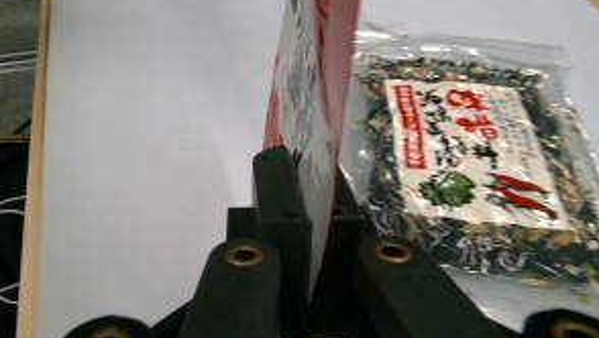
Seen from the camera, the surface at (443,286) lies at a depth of 6.6cm.
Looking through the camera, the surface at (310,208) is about 8.1cm away.
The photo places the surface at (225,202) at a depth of 28.1cm.
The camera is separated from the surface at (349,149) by 30.3cm.
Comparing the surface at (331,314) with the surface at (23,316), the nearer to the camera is the surface at (331,314).
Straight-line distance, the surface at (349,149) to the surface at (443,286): 23.9cm.
